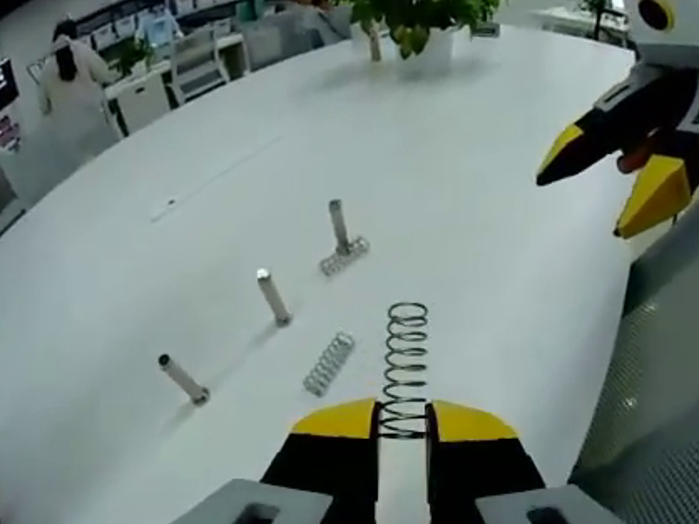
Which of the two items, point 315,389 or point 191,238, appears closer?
point 315,389

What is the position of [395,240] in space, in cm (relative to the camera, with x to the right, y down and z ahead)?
(4.6, -2.2, 35.6)

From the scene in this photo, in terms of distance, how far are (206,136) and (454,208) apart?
0.577 m

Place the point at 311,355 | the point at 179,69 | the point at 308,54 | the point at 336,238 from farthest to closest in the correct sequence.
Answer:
the point at 179,69 > the point at 308,54 > the point at 336,238 > the point at 311,355

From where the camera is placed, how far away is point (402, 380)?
0.247 m

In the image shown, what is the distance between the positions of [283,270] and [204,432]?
0.176 m

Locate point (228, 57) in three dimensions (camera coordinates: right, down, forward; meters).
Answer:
(-1.172, -1.789, 2.686)

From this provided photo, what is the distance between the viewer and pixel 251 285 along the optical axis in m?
0.346

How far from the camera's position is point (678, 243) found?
21.7cm

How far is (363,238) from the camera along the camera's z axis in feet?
1.175

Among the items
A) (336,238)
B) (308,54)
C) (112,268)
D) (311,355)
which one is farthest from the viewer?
(308,54)

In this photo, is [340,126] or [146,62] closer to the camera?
[340,126]

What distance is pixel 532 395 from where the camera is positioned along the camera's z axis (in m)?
0.214

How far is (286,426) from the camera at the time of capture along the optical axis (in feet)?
0.776

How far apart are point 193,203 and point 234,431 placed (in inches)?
14.00

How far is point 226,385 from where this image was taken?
26.8cm

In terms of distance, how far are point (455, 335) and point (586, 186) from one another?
0.282 metres

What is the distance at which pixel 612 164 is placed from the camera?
0.394 m

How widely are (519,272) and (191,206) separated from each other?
1.444 feet

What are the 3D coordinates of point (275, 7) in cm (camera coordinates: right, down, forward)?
(-136.4, -394.0, 447.0)

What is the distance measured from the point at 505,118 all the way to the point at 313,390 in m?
0.536

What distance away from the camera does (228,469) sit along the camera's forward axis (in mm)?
216

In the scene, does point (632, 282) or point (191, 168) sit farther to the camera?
point (191, 168)
